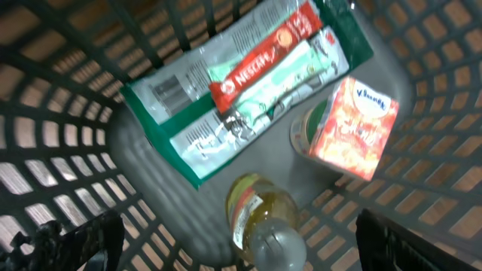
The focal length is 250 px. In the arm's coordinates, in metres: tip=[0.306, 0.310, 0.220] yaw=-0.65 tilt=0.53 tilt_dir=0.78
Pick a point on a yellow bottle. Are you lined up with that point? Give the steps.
Yellow bottle: pixel (261, 210)
Spot straight below the gripper: (226, 176)
Gap right in the picture ≈ 0.021 m
Gap up in the picture ≈ -0.011 m
Picture right, in the arm's axes = (cos(yaw), sin(yaw)) = (cos(-0.65), sin(-0.65)) = (0.796, -0.605)
Picture up, in the arm's axes = (-sin(yaw), cos(yaw)) = (0.605, 0.796)
Move = gap right × picture right + gap up × picture up = 0.021 × (0.796, -0.605) + (-0.011) × (0.605, 0.796) = (0.010, -0.021) m
Target = tip + move = (0.306, 0.310) + (0.010, -0.021) = (0.316, 0.289) m
Length of the move = √(0.010² + (-0.021)²) = 0.023 m
Lined up (within 0.02 m)? 0.023 ≥ 0.02, so no
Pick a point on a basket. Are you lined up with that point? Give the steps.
Basket: pixel (80, 45)
Spot straight below the gripper: (226, 176)
Gap right in the picture ≈ -0.110 m
Gap up in the picture ≈ 0.103 m
Picture right, in the arm's axes = (cos(yaw), sin(yaw)) = (cos(-0.65), sin(-0.65)) = (0.796, -0.605)
Picture up, in the arm's axes = (-sin(yaw), cos(yaw)) = (0.605, 0.796)
Move = gap right × picture right + gap up × picture up = -0.110 × (0.796, -0.605) + 0.103 × (0.605, 0.796) = (-0.025, 0.149) m
Target = tip + move = (0.306, 0.310) + (-0.025, 0.149) = (0.281, 0.459) m
Length of the move = √((-0.025)² + 0.149²) = 0.151 m
Lined up (within 0.02 m)? 0.151 ≥ 0.02, so no
